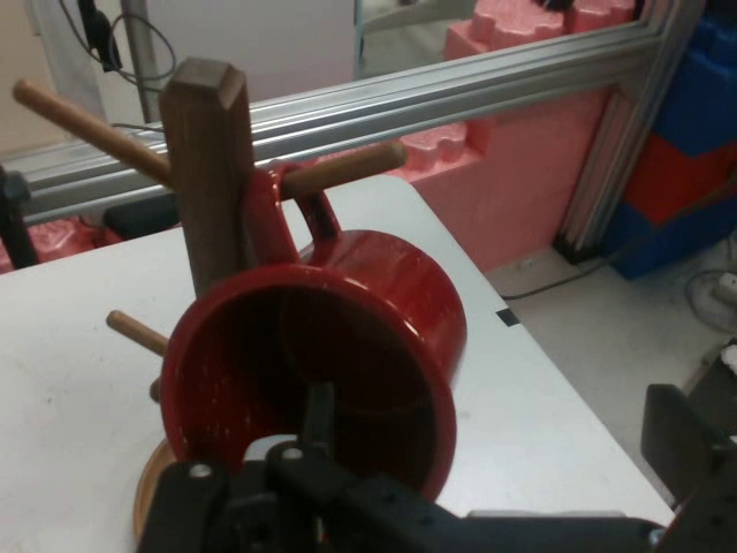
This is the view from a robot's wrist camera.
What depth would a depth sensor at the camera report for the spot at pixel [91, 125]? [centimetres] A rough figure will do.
24 centimeters
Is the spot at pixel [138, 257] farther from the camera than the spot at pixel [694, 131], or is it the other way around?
The spot at pixel [694, 131]
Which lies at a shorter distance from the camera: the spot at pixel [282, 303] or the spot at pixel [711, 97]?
The spot at pixel [282, 303]
